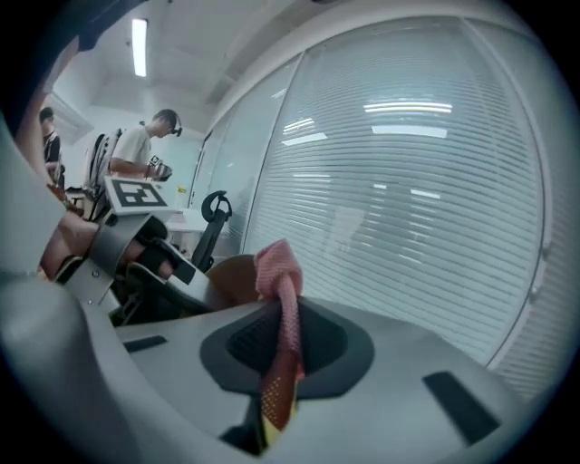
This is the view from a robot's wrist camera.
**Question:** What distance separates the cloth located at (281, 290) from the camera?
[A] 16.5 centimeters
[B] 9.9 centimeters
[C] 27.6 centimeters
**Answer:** B

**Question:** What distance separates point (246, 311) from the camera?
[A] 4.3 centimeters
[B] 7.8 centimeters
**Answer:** B

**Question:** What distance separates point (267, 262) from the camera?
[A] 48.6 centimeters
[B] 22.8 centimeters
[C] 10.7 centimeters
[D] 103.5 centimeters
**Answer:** C

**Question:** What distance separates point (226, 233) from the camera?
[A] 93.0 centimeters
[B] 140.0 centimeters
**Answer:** A

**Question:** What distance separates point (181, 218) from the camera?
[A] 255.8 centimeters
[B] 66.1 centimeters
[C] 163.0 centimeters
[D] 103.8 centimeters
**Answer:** D

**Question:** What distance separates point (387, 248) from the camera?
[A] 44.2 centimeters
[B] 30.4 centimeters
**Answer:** B

